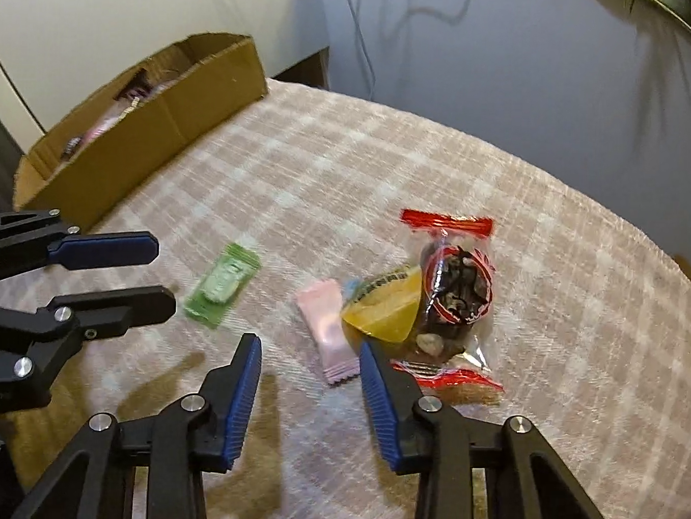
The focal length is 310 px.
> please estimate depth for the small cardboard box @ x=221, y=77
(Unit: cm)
22.8
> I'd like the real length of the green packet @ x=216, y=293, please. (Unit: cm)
4.8
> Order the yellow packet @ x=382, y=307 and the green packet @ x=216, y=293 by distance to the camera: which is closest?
yellow packet
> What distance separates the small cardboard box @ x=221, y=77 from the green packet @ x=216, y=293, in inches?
7.4
